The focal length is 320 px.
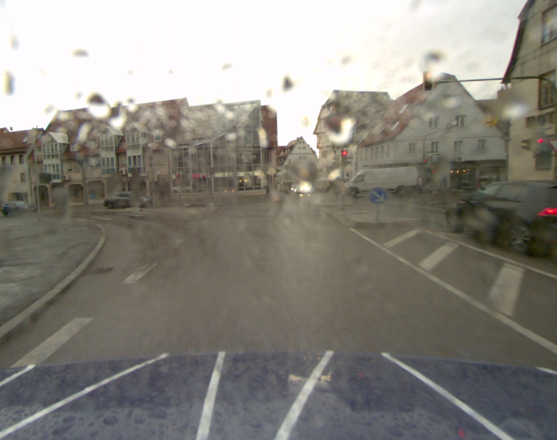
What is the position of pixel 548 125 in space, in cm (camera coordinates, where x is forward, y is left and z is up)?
(1759, -1268, 463)

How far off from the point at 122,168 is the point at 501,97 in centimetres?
4498

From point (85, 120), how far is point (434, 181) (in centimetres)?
4625

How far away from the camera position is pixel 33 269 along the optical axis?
6.18 metres

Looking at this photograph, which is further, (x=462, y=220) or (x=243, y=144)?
(x=243, y=144)

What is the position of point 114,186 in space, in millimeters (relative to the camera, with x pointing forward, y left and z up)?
(40831, 23055, 4528)

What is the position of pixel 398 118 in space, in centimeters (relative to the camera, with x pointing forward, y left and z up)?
(3988, -1359, 1215)

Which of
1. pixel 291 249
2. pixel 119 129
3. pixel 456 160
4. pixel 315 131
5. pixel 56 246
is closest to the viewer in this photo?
pixel 291 249

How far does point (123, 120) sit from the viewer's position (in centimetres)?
3984

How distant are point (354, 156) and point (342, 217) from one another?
4003cm

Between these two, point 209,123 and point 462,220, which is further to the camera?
point 209,123

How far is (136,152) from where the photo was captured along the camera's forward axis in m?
36.4

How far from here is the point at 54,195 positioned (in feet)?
143

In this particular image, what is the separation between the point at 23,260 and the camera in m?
6.86

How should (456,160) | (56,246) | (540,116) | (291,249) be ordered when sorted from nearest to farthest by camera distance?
(291,249) → (56,246) → (540,116) → (456,160)

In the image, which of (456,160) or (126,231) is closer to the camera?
(126,231)

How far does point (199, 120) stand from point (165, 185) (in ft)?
47.6

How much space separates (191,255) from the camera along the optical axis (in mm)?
7861

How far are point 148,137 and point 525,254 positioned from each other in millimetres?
38312

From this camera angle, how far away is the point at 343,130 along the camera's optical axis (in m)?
17.1

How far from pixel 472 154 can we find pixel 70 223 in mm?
37843

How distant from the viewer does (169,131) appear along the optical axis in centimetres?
3714

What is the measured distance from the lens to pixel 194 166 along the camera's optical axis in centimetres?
3641
